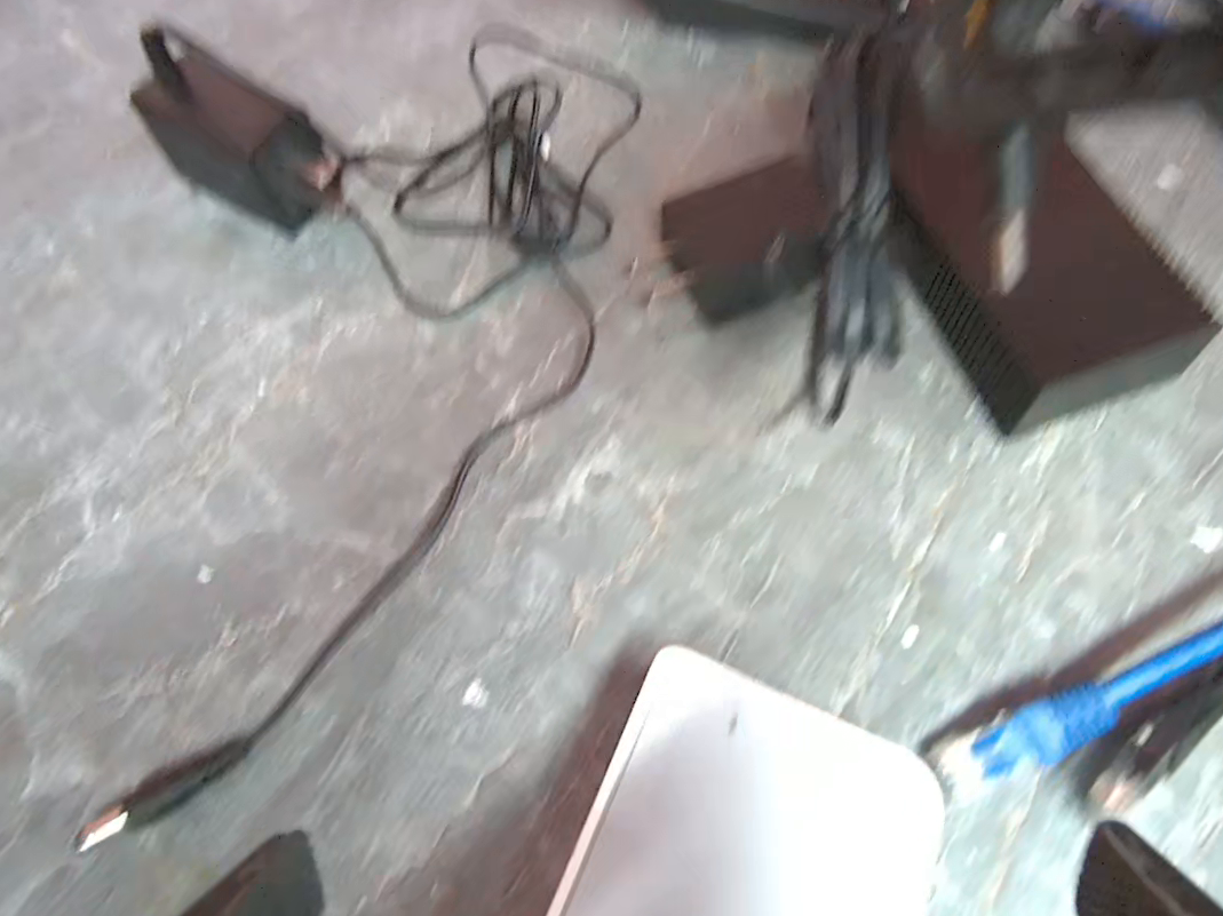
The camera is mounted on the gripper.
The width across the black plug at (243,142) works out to 3.9 cm.
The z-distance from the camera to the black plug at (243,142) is 23.2 cm.
